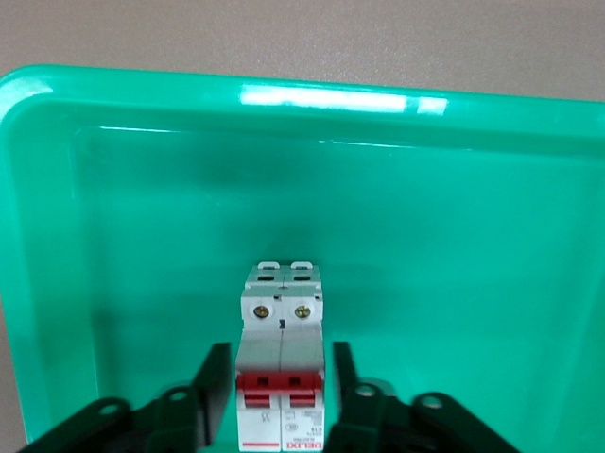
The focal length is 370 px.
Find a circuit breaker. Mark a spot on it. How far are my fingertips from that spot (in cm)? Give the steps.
Where the fingertips would meet: at (280, 360), depth ≈ 16.4 cm
Circuit breaker: at (280, 363), depth ≈ 13.9 cm
Forward = object depth - fingertip depth = 13.9 - 16.4 = -2.5 cm
Right of the fingertips ≈ 0.2 cm
Down from the fingertips ≈ -0.8 cm
Total distance = sqrt(forward^2 + right^2 + down^2) = sqrt((-2.5)^2 + 0.2^2 + (-0.8)^2) = 2.6 cm
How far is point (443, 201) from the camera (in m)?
0.189
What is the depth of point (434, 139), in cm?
17.2
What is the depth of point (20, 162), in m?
0.161
